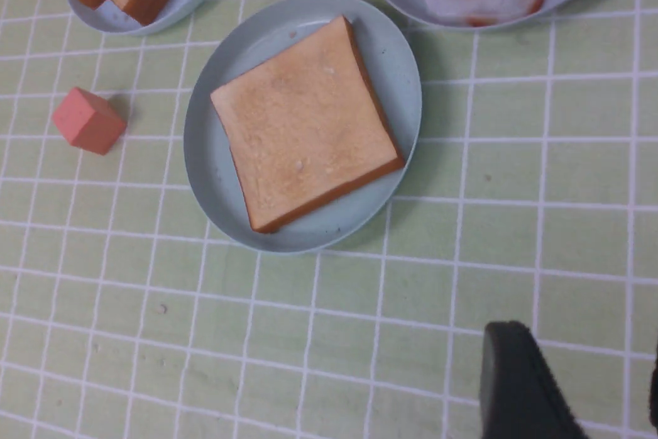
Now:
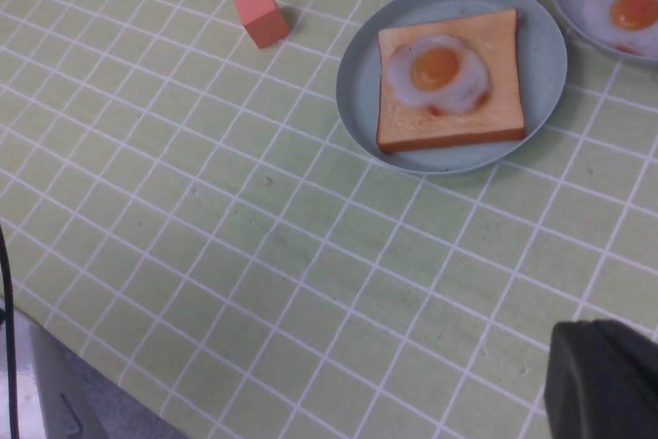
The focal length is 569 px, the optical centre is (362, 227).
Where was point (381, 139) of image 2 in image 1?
[256, 222]
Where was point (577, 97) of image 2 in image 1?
[444, 94]
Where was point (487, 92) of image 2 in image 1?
[345, 127]
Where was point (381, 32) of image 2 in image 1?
[214, 94]
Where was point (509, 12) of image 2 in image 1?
[338, 21]
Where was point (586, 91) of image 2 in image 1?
[452, 82]
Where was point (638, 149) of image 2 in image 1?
[530, 132]
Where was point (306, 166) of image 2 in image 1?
[196, 277]
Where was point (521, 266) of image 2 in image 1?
[455, 319]
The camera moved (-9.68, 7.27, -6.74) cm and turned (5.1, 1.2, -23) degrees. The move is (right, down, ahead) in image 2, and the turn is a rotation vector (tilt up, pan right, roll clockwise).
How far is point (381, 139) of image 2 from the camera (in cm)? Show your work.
In image 1: (256, 222)
Lens distortion: small
Without the rotation = (256, 222) rotated by (-5.1, -1.2, 23) degrees = (244, 228)
Disparity in x = 244 − 381 = -137 px
Pixels from centre = 244 − 362 = -118 px
Depth = (focal length × move right − pixels from centre × move ahead) ÷ disparity = (569 × (-9.68) − (-118) × (-6.74)) ÷ (-137) = (-5507.92 − 795.32) ÷ (-137) = -6303.24 ÷ (-137) = 46.0 cm
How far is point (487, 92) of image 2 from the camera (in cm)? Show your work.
In image 1: (345, 127)
Lens distortion: small
Without the rotation = (345, 127) rotated by (-5.1, -1.2, 23) degrees = (364, 176)
Disparity in x = 364 − 487 = -123 px
Pixels from centre = 364 − 362 = 2 px
Depth = (focal length × move right − pixels from centre × move ahead) ÷ disparity = (569 × (-9.68) − 2 × (-6.74)) ÷ (-123) = (-5507.92 − (-13.48)) ÷ (-123) = -5494.44 ÷ (-123) = 44.7 cm
